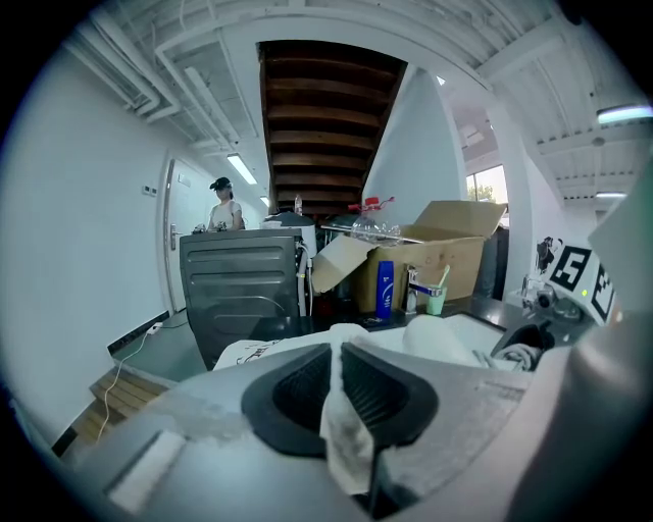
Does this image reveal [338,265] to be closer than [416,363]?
No

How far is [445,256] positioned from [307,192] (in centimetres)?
201.7

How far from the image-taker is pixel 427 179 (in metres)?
1.007

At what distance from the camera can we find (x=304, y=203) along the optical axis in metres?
2.256

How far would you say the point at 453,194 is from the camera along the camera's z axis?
803mm

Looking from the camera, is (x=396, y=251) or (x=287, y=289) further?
(x=287, y=289)

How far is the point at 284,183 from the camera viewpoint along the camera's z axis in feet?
5.924

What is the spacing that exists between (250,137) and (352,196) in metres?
1.807

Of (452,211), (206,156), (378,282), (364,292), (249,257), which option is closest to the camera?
(378,282)

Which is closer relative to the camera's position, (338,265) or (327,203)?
(338,265)

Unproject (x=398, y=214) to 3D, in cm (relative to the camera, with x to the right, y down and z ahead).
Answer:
(67.3, -49.3, 142.6)

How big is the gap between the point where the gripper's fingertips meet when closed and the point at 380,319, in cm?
39.0

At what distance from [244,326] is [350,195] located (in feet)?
7.132

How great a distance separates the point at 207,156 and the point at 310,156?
190.3cm

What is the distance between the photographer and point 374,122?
4.047 ft

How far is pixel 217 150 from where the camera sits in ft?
5.764

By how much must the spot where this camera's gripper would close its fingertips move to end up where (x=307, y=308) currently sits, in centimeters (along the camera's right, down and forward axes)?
(-10.8, 13.9, 53.4)

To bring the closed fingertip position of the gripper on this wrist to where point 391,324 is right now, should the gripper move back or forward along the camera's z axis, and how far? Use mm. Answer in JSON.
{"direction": "forward", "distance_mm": 314}

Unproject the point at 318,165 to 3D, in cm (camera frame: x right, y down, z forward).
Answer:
(-14.3, -116.9, 164.3)

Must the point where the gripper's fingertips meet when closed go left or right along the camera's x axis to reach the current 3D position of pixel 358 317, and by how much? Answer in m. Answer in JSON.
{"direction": "right", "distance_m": 0.080}

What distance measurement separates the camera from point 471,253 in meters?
0.519

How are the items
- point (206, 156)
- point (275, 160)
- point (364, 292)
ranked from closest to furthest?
point (364, 292) → point (275, 160) → point (206, 156)

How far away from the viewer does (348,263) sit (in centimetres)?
51.3

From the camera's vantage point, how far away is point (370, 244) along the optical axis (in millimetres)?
521

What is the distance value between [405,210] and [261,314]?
1.409 metres

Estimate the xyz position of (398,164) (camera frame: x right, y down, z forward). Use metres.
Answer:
(0.677, -0.999, 1.316)

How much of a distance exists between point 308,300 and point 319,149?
5.613ft
